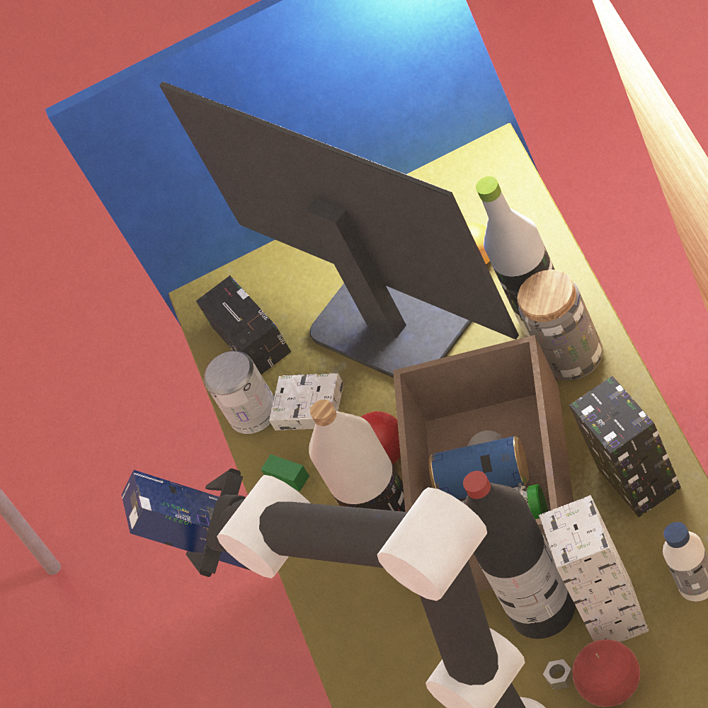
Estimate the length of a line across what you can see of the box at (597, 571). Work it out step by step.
Real size ~ 7.5 cm
Edges: (566, 586), (621, 560)
Size in the image = sqrt((621 - 566)**2 + (586 - 560)**2) = 61 px
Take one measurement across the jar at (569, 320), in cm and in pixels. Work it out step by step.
Real size ~ 7.7 cm
Edges: (536, 335), (588, 312)
Size in the image = sqrt((588 - 536)**2 + (335 - 312)**2) = 57 px
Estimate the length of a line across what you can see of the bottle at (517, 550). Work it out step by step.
Real size ~ 8.6 cm
Edges: (482, 569), (544, 537)
Size in the image = sqrt((544 - 482)**2 + (569 - 537)**2) = 70 px
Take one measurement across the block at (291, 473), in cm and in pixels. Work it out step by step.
Real size ~ 6.3 cm
Edges: (266, 461), (306, 481)
Size in the image = sqrt((306 - 266)**2 + (481 - 461)**2) = 45 px
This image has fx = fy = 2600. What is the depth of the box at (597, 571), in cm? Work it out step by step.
Distance = focal length * real size / size in the image = 2600 * 7.5 / 61 = 319.7 cm
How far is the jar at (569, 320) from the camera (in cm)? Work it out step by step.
Distance = focal length * real size / size in the image = 2600 * 7.7 / 57 = 351.2 cm
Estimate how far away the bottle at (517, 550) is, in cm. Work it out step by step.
Distance = focal length * real size / size in the image = 2600 * 8.6 / 70 = 319.4 cm
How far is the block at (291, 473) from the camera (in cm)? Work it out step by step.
Distance = focal length * real size / size in the image = 2600 * 6.3 / 45 = 364.0 cm
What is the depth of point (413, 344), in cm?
368.6
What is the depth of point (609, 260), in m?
4.656
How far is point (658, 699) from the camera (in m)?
3.243
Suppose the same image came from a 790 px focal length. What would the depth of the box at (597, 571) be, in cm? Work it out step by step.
Distance = focal length * real size / size in the image = 790 * 7.5 / 61 = 97.1 cm
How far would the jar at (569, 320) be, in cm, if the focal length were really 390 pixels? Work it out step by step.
Distance = focal length * real size / size in the image = 390 * 7.7 / 57 = 52.7 cm
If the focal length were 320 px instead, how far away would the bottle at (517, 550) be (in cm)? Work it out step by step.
Distance = focal length * real size / size in the image = 320 * 8.6 / 70 = 39.3 cm
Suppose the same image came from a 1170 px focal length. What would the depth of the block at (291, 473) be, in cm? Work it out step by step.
Distance = focal length * real size / size in the image = 1170 * 6.3 / 45 = 163.8 cm
